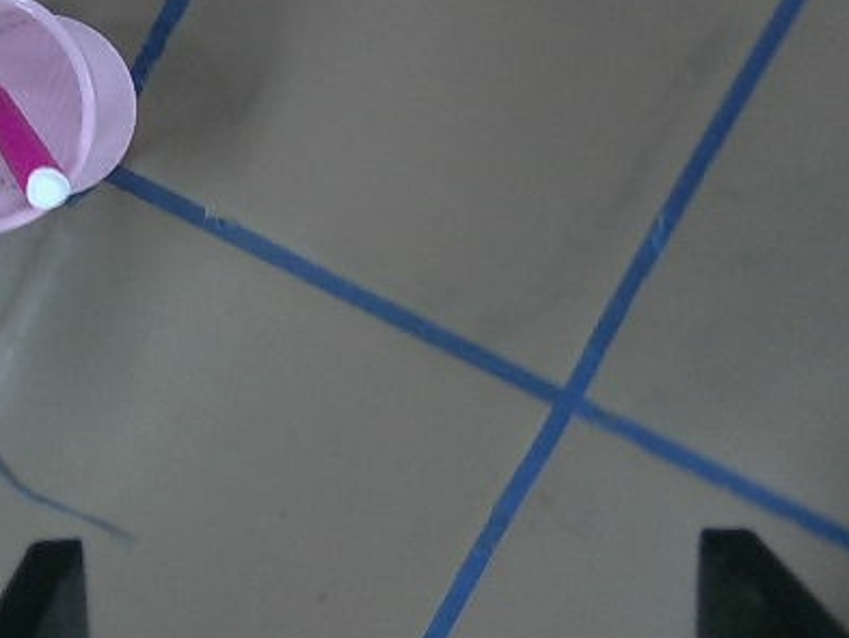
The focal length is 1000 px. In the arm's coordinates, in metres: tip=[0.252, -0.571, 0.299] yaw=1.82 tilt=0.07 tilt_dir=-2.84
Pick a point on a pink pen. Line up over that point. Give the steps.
Pink pen: pixel (44, 184)
Spot straight below the gripper: (342, 290)
Gap right in the image ≈ -0.104 m
Gap up in the image ≈ 0.055 m
Image right, in the arm's axes = (cos(yaw), sin(yaw)) = (cos(1.82), sin(1.82)) = (-0.247, 0.969)
Image up, in the arm's axes = (-sin(yaw), cos(yaw)) = (-0.969, -0.247)
Move = gap right · image right + gap up · image up = -0.104 · (-0.247, 0.969) + 0.055 · (-0.969, -0.247) = (-0.028, -0.114) m
New position = tip + move = (0.252, -0.571) + (-0.028, -0.114) = (0.224, -0.685) m
Distance to move = √((-0.028)² + (-0.114)²) = 0.117 m
Lined up already (within 0.02 m)? 0.117 ≥ 0.02, so no
